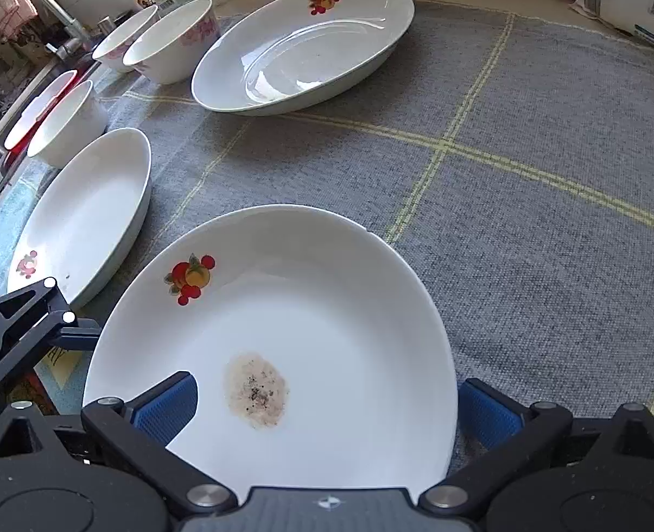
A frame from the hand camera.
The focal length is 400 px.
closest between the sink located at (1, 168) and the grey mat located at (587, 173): the grey mat
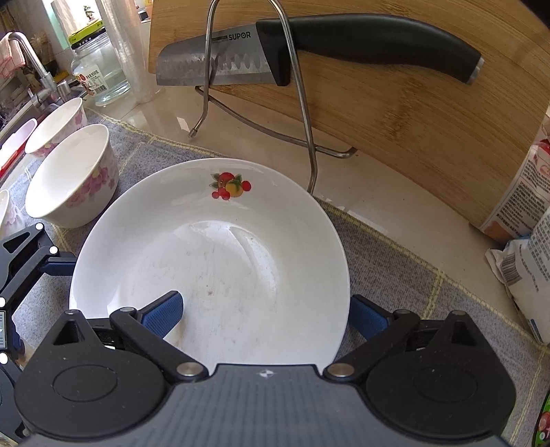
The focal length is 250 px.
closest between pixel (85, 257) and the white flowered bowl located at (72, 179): pixel (85, 257)
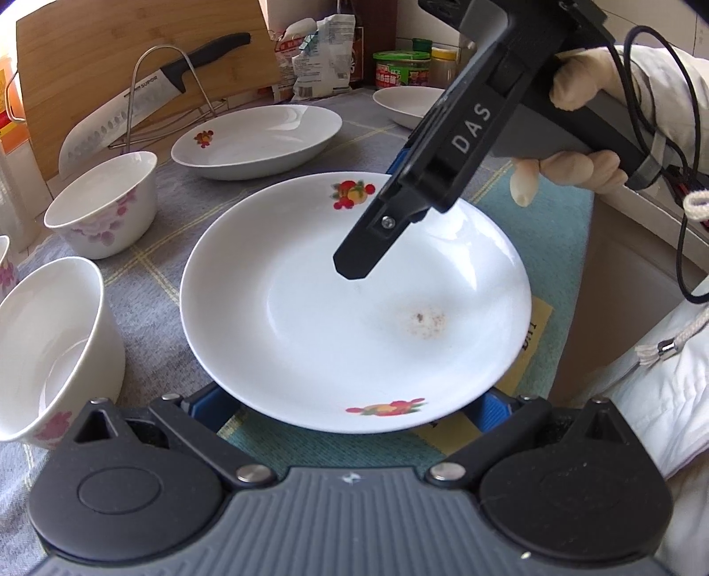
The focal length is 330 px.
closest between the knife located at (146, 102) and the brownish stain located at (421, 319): the brownish stain
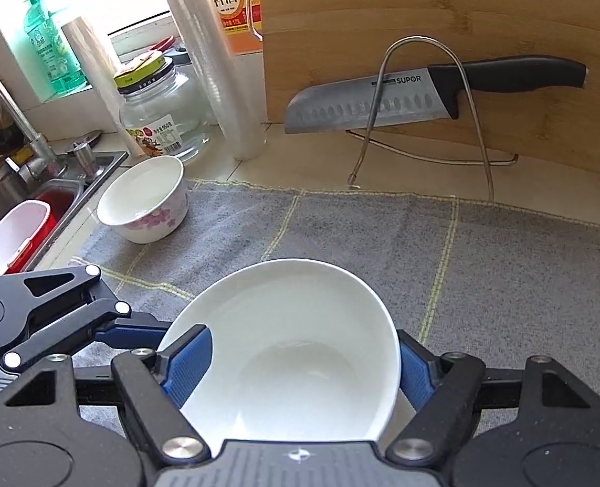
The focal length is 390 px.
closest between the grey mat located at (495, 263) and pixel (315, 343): pixel (315, 343)
